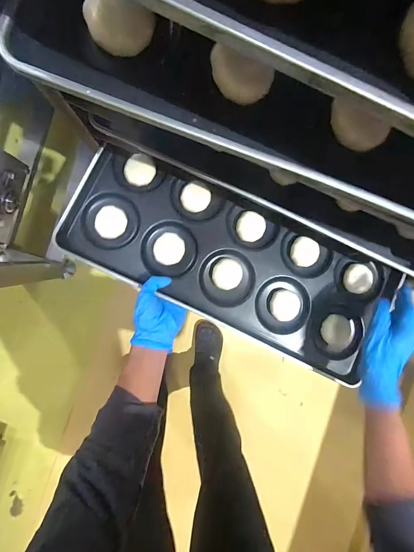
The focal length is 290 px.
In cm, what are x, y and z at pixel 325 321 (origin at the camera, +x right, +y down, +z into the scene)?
(22.7, 8.6, 56.5)

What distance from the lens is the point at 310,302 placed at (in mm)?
553

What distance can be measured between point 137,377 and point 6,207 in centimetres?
45.5

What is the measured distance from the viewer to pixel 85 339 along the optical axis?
4.394 feet

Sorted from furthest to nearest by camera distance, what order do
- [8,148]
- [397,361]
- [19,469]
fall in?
[19,469], [8,148], [397,361]

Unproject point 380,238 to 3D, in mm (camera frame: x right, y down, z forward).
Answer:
(295, -64, 492)

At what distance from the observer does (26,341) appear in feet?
3.938

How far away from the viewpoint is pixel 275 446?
127.6 centimetres

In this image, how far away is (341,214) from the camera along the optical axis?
1.714 feet

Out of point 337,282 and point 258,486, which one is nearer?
point 337,282

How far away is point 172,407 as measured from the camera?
3.278ft

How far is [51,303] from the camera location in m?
1.210

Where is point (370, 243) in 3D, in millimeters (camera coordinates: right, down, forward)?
(282, -58, 502)

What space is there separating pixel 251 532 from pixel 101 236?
64.0cm

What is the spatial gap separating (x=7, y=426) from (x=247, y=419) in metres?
0.973

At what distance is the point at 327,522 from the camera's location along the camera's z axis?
1272mm

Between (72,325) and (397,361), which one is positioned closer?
(397,361)

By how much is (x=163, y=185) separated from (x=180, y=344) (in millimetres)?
786

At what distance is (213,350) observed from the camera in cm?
113.7

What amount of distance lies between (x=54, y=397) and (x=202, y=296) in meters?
1.098

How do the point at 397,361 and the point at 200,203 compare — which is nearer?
the point at 397,361

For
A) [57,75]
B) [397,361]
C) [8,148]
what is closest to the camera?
[57,75]

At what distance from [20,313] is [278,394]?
3.641 ft
